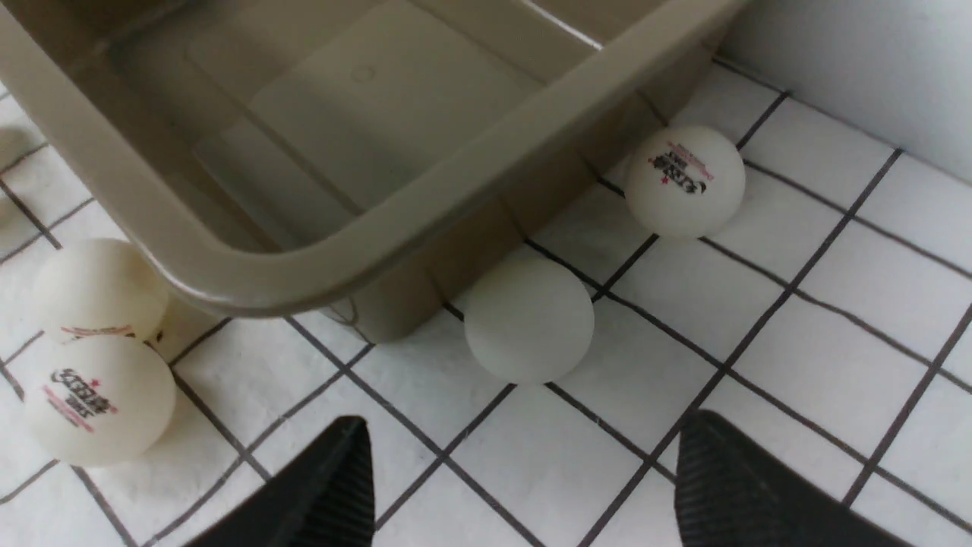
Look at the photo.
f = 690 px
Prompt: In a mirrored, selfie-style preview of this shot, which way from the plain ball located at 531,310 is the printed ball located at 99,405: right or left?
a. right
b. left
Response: a.

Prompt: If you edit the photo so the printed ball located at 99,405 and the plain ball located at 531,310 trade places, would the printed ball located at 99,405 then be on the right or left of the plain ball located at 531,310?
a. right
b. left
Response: a.

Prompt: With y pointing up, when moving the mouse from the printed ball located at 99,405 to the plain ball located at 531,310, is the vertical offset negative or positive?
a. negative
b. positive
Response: b.

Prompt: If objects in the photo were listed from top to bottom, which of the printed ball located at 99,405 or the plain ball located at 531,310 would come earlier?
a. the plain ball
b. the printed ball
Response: a.

